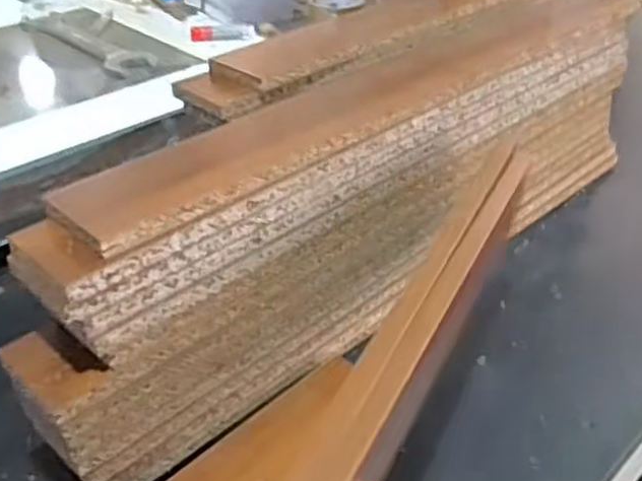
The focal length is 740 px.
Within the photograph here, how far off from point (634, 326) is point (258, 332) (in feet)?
1.220

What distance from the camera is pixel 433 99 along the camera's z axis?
2.165 feet

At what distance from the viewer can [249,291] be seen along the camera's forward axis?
57.0 cm

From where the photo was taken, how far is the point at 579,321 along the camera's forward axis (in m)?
0.718

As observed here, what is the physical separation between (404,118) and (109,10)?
0.738 m

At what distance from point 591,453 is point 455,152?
0.960 feet

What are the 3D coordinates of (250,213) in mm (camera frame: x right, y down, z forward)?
(-52, -20, 549)

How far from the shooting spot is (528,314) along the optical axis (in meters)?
0.726

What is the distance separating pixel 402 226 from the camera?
26.65 inches

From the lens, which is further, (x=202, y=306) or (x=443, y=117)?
(x=443, y=117)

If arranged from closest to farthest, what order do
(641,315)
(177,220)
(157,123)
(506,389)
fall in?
(177,220) → (506,389) → (641,315) → (157,123)

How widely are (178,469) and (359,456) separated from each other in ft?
0.740

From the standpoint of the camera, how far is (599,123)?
0.905 metres

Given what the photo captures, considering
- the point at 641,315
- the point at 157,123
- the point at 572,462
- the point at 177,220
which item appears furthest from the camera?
the point at 157,123

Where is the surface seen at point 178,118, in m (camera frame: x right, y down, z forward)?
(-0.167, -0.144, 0.874)

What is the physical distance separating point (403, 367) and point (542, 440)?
0.762ft

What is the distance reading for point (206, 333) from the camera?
1.808 feet

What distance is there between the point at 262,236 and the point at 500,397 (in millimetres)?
253

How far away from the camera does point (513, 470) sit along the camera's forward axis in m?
0.579

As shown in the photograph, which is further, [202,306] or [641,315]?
[641,315]

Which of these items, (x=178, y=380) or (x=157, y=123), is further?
(x=157, y=123)

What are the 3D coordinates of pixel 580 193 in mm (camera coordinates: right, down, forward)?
(324, -59, 905)

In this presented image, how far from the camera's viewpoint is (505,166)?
2.019ft
